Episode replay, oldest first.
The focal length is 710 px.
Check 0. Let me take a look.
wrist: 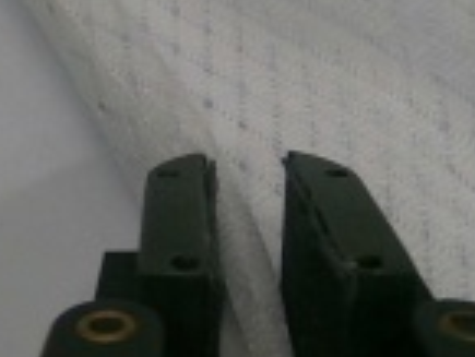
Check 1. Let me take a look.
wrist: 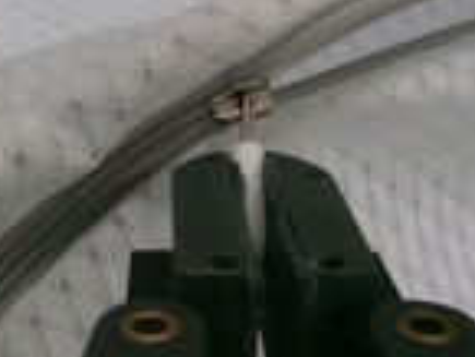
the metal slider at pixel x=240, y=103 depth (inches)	5
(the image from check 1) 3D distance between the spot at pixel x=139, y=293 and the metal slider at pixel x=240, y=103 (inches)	2
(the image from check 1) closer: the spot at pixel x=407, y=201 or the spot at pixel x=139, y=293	spot at pixel x=139, y=293
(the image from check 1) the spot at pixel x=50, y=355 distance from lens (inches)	5
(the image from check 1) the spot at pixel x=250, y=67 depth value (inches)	5
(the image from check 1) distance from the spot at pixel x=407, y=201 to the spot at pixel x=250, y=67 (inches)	2
